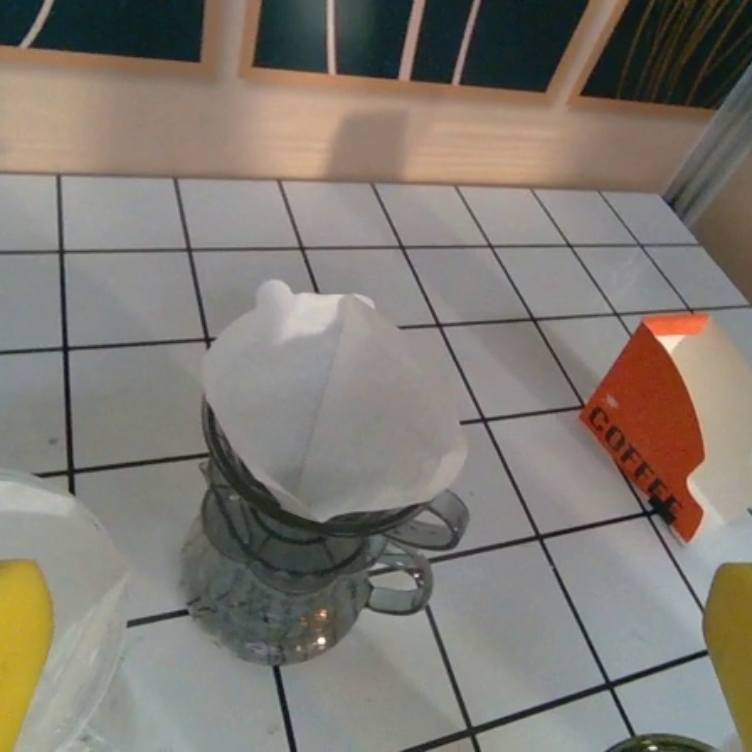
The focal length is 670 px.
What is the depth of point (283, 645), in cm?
34.8
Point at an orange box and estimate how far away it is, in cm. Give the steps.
Position in the image: (650, 433)
Opposite edges: (628, 342), (751, 504)
Size in pixels = √((751 - 628)² + (504 - 342)²) = 203 px
Real size ≈ 15.1 cm
Distance from the camera = focal length · real size / size in pixels = 670 · 15.1 / 203 = 49.8 cm
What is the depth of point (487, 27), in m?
0.604
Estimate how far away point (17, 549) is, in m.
0.210
